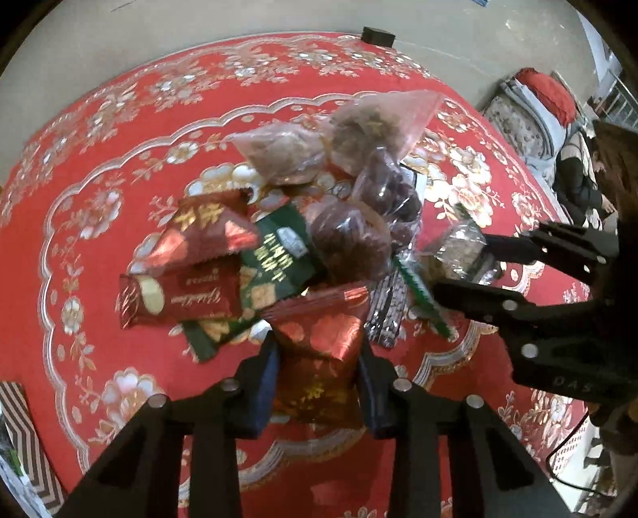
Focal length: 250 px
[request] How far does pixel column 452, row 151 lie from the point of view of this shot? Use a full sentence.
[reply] Measured from the camera, pixel column 452, row 151 is 0.225 m away.
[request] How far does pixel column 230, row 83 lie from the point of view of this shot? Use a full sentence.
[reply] Measured from the camera, pixel column 230, row 83 is 0.225 m away.
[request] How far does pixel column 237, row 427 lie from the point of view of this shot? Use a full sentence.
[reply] Measured from the camera, pixel column 237, row 427 is 0.058 m away.
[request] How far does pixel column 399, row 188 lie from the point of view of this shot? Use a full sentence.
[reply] Measured from the camera, pixel column 399, row 188 is 0.126 m away.
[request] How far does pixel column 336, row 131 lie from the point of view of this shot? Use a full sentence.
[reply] Measured from the camera, pixel column 336, row 131 is 0.132 m away.
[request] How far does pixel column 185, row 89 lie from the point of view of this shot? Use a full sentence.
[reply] Measured from the camera, pixel column 185, row 89 is 0.215 m away.
